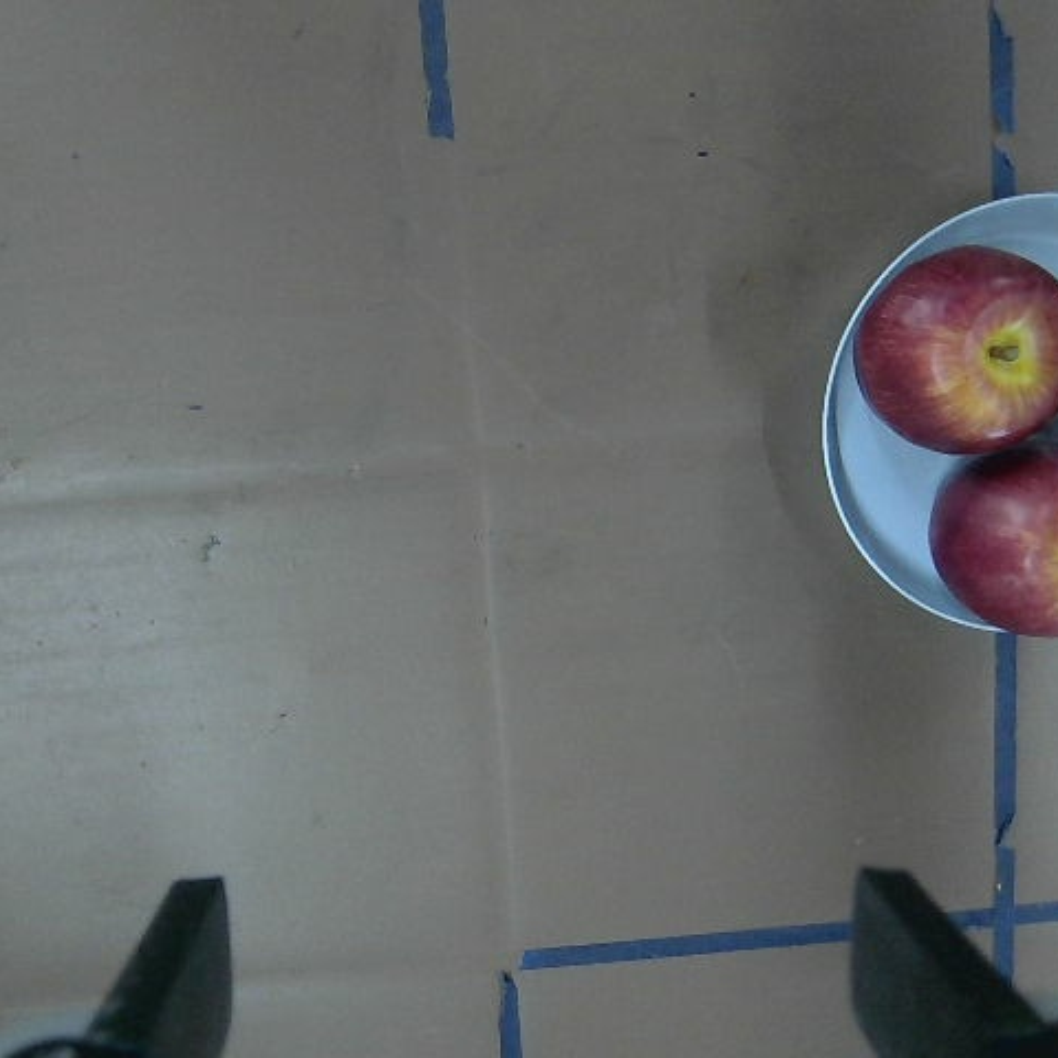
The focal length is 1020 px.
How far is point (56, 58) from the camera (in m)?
0.413
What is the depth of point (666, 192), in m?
0.427
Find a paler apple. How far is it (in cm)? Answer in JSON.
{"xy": [970, 342], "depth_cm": 36.8}
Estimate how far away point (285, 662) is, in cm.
45.4
